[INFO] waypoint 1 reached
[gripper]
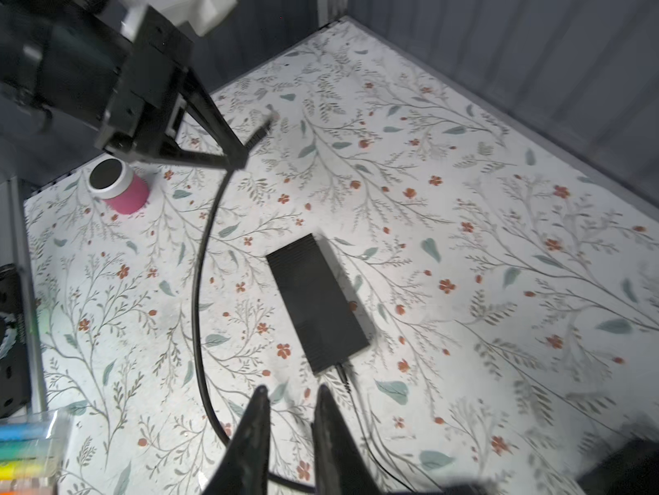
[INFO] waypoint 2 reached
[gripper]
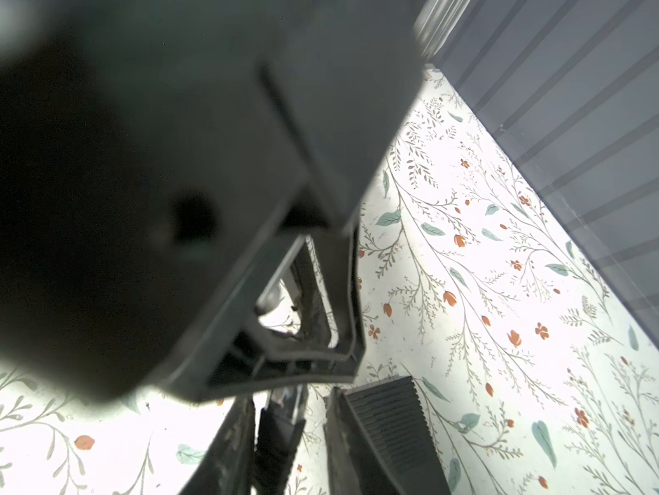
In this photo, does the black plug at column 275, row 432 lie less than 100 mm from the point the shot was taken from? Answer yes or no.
yes
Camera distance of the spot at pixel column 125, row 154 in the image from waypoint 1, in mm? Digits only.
167
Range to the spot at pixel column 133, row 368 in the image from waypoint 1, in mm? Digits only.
310
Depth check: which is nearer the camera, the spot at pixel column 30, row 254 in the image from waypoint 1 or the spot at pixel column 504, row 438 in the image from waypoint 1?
spot at pixel column 504, row 438 in the image from waypoint 1
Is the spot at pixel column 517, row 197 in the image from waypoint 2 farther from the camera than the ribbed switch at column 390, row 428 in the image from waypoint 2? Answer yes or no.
yes
